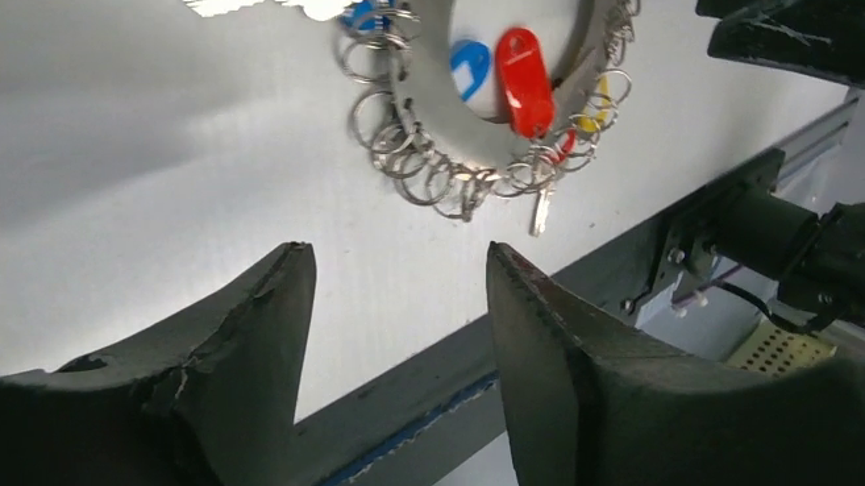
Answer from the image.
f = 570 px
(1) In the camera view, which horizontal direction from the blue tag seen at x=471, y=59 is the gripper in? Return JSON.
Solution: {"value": "left"}
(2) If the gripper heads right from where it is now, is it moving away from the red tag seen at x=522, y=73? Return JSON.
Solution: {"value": false}
